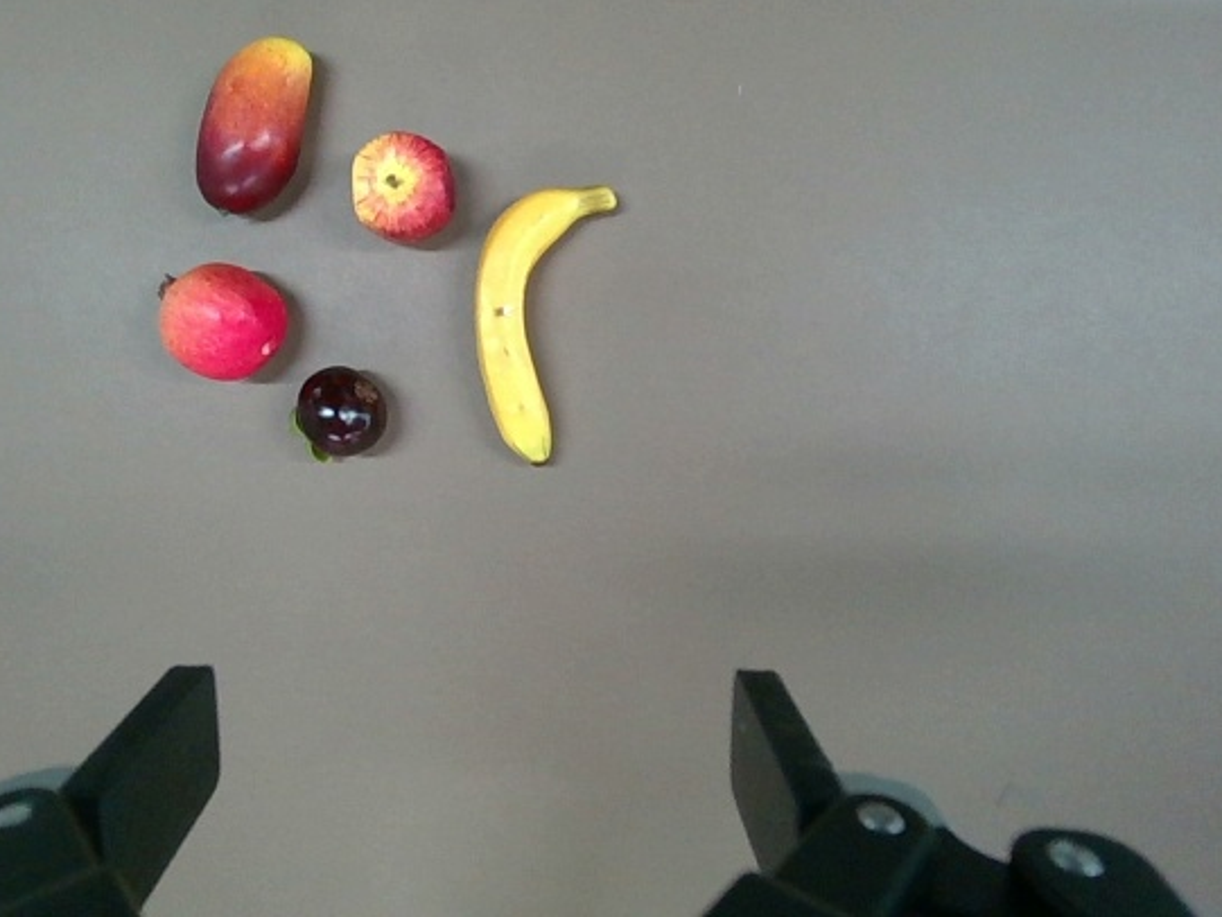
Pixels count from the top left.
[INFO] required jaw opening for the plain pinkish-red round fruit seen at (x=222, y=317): 79mm
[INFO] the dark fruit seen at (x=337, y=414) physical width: 57mm
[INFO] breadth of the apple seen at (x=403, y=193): 63mm
